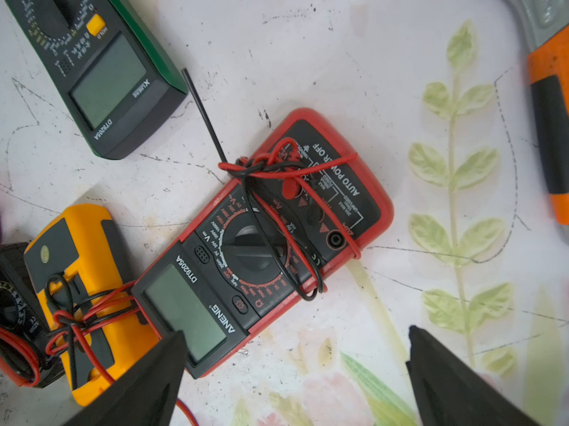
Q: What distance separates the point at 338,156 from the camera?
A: 5.2 inches
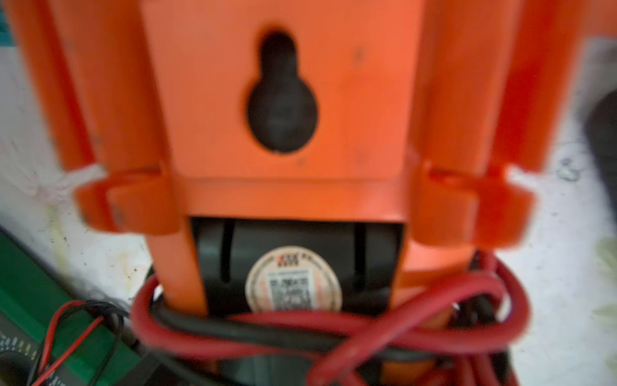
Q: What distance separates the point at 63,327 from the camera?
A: 5.4 inches
